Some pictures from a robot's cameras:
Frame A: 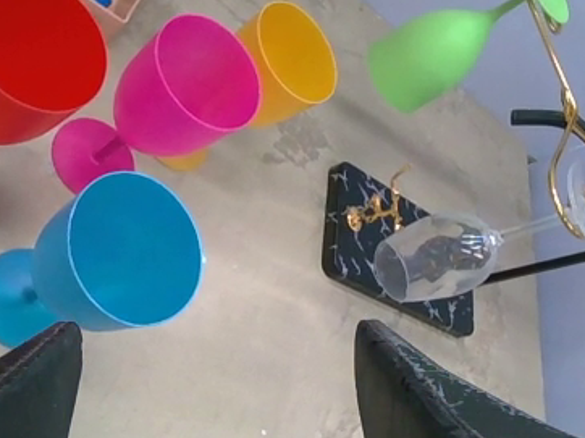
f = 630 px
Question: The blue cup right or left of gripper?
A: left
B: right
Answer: A

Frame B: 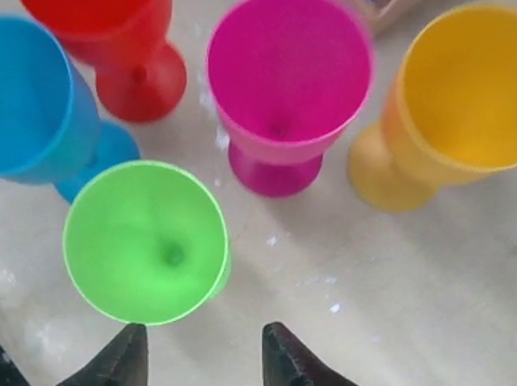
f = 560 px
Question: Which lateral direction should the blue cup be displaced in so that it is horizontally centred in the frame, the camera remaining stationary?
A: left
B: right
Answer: B

